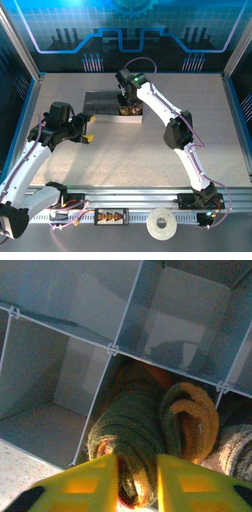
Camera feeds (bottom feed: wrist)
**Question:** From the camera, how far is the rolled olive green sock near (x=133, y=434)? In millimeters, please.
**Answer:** Around 92 mm

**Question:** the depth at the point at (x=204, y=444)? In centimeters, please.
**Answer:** Around 9.9 cm

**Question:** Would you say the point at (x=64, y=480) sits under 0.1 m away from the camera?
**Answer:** Yes

